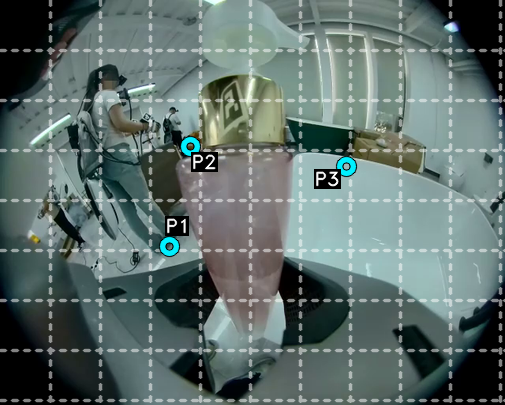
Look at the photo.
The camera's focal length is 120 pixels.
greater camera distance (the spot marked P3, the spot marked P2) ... the spot marked P2
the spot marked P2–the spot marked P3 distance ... 391.9 cm
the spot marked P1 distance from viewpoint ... 88.7 cm
